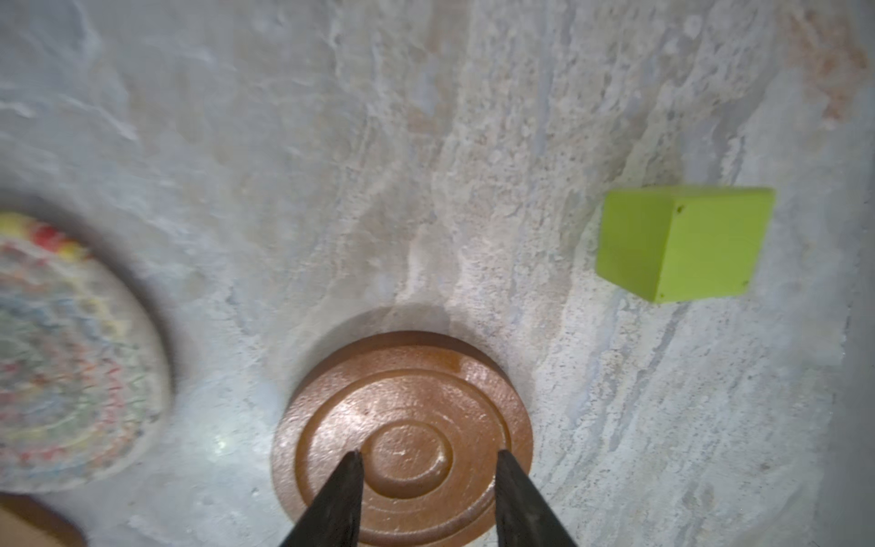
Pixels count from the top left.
### how far r the fingers from the brown wooden disc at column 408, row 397
In cm, please. Return JSON.
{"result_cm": 2.7}

